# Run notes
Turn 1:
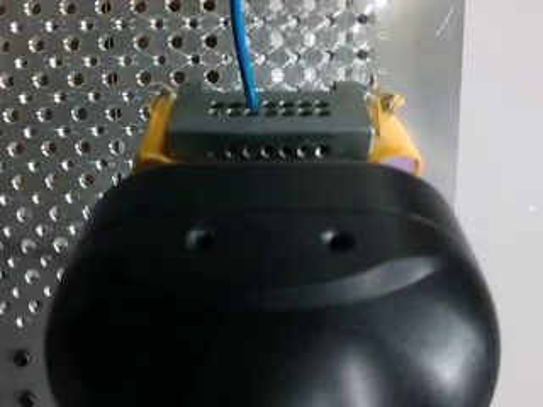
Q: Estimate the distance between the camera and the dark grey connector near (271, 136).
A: 12.0cm
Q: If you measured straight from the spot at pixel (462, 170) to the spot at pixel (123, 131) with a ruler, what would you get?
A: 22.0cm
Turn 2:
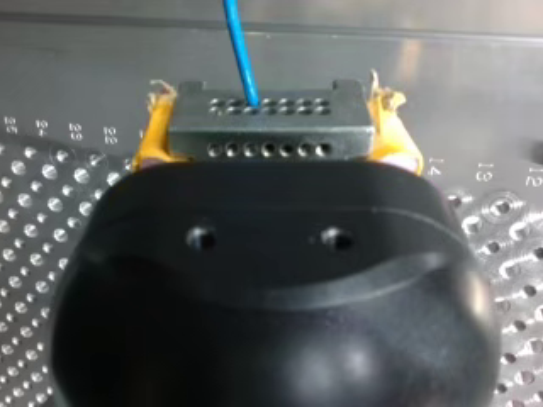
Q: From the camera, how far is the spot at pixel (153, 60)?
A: 23.9cm
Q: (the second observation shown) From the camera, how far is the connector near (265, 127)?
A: 11.8cm
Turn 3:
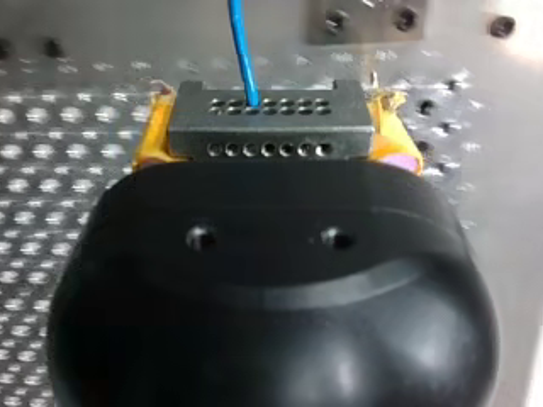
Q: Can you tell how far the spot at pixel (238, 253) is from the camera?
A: 7.3cm
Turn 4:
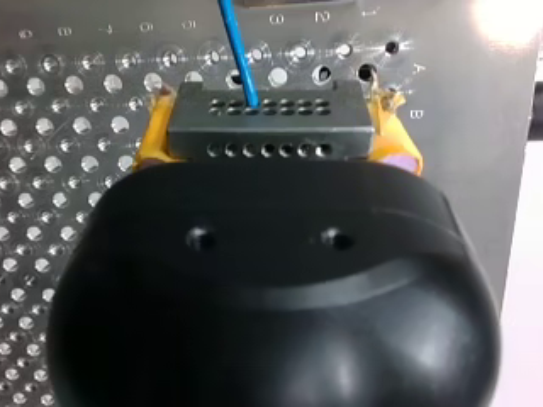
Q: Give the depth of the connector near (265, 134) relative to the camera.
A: 12.0cm
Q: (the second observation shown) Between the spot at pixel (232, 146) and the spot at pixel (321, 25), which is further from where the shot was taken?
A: the spot at pixel (321, 25)
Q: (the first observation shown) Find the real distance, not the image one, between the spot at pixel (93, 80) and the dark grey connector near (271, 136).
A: 21.6cm
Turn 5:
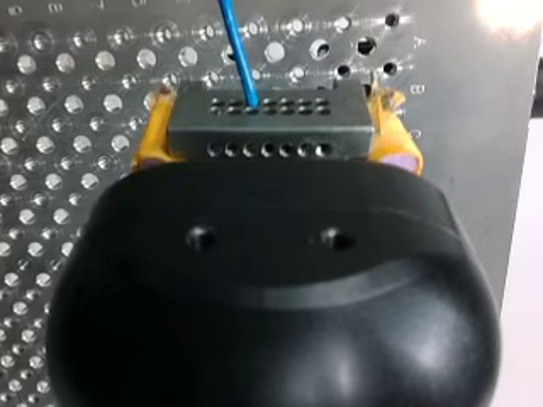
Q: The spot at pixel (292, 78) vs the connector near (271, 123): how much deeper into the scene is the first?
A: 11.4cm
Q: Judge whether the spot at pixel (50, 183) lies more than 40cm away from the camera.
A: nope
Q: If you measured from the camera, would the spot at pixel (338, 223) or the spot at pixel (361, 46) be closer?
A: the spot at pixel (338, 223)
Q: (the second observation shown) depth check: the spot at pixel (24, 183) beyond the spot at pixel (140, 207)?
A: yep
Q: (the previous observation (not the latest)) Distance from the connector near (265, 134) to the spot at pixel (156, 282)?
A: 5.9cm
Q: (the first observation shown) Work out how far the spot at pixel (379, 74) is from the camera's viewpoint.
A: 31.4cm
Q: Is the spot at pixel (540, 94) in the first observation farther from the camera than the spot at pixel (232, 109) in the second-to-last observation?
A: yep
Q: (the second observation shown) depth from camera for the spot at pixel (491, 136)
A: 21.8cm
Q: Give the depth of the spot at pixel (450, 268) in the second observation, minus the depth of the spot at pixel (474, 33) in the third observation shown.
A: -15.6cm
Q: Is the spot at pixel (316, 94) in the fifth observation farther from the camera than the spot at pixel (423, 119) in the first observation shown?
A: nope
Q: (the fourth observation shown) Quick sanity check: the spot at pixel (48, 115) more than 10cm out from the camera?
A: yep
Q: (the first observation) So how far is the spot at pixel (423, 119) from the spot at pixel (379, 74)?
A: 4.0cm
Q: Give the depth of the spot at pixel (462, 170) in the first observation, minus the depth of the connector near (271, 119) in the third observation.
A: 21.8cm
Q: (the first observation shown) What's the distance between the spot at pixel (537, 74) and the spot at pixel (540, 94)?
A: 1.3cm
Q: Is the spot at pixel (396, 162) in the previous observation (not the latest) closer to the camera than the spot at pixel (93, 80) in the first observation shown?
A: yep
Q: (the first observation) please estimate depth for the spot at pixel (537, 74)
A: 33.0cm
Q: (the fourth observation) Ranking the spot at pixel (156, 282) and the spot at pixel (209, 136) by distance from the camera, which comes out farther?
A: the spot at pixel (209, 136)
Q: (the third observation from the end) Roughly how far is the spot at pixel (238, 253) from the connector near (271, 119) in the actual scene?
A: 5.8cm
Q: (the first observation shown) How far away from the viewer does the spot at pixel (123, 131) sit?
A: 30.6cm
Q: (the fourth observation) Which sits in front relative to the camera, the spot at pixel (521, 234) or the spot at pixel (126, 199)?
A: the spot at pixel (126, 199)
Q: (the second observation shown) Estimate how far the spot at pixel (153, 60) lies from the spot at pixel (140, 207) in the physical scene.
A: 17.5cm
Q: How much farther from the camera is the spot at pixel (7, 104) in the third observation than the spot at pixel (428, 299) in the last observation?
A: 20.0cm
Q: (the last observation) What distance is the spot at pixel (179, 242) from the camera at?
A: 7.5cm
